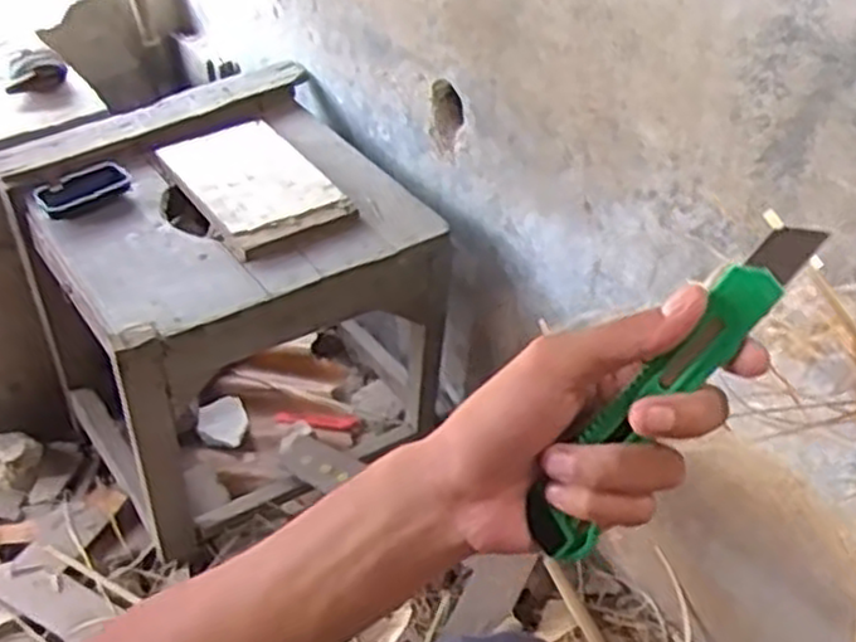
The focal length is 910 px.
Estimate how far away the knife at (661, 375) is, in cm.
37.1
